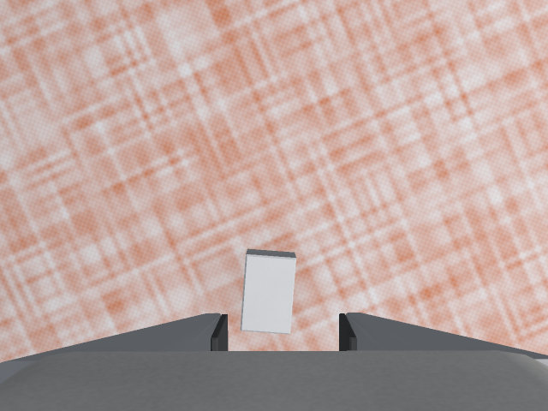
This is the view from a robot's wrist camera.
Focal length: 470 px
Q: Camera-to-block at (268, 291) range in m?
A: 0.225 m
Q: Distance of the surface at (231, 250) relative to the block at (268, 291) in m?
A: 0.032 m
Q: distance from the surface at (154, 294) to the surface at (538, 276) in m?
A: 0.200 m
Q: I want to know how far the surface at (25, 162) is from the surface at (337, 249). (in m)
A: 0.166 m
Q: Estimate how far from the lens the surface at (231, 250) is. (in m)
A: 0.242 m
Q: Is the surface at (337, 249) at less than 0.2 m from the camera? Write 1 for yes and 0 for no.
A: 0
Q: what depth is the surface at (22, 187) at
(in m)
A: 0.240 m
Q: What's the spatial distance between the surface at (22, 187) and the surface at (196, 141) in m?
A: 0.092 m
